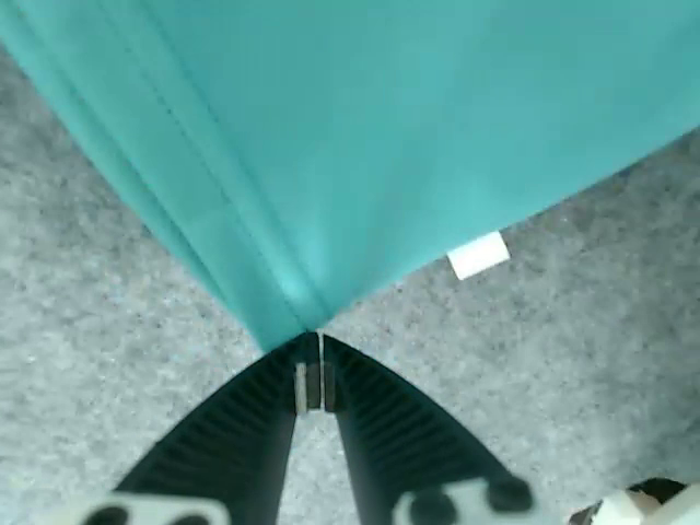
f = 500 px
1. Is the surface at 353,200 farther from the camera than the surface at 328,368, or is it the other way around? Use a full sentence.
Of the surface at 353,200 and the surface at 328,368, the one farther from the camera is the surface at 353,200.
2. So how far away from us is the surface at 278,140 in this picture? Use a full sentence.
The surface at 278,140 appears at a camera distance of 5.6 inches.
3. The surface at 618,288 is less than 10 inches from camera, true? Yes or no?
Yes.
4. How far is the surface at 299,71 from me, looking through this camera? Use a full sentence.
In this image, the depth of the surface at 299,71 is roughly 5.4 inches.
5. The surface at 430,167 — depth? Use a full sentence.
The estimated depth of the surface at 430,167 from the camera is 5.9 inches.
